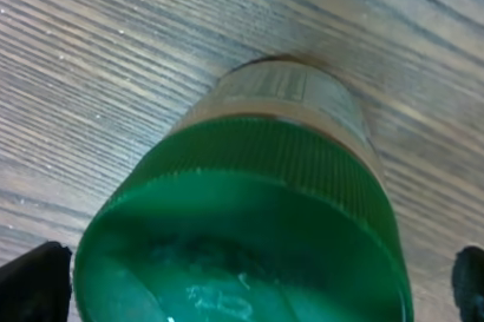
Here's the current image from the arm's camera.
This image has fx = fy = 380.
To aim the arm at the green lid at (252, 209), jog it 0.00 metres to the left and 0.03 metres up.
